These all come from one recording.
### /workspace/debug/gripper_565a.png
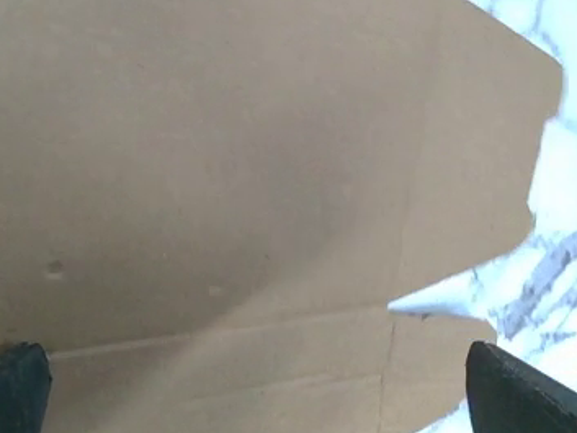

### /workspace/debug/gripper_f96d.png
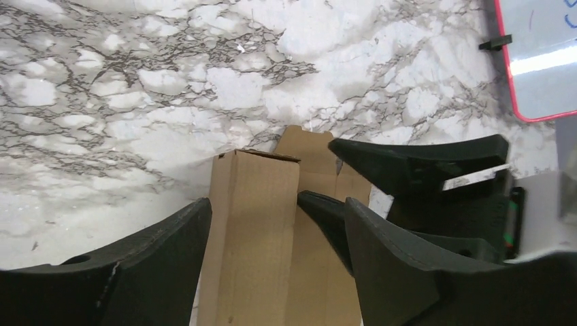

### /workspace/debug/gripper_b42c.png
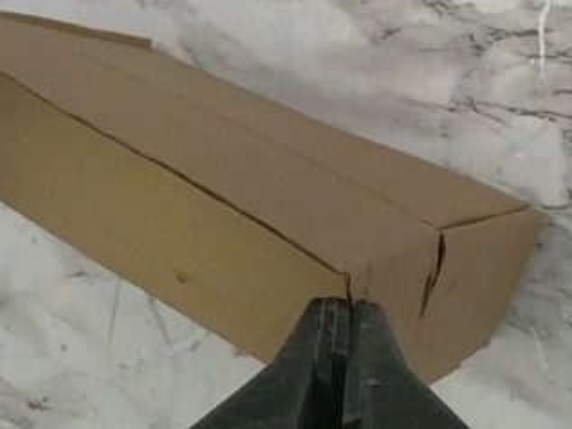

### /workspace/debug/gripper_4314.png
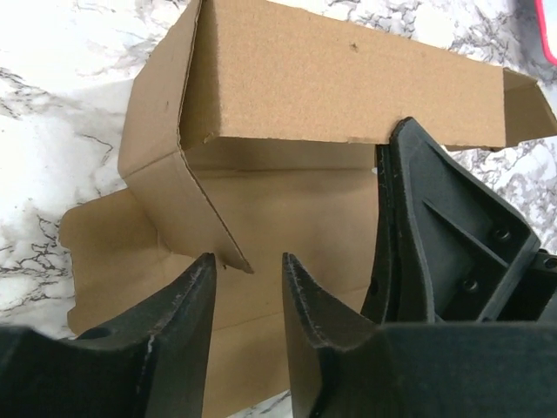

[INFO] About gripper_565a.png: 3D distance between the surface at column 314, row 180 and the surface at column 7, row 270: 8 centimeters
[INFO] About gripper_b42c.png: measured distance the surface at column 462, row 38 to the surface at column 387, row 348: 19 centimeters
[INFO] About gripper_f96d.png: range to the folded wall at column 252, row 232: 20 centimeters
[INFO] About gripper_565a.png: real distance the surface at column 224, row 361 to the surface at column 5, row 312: 6 centimeters
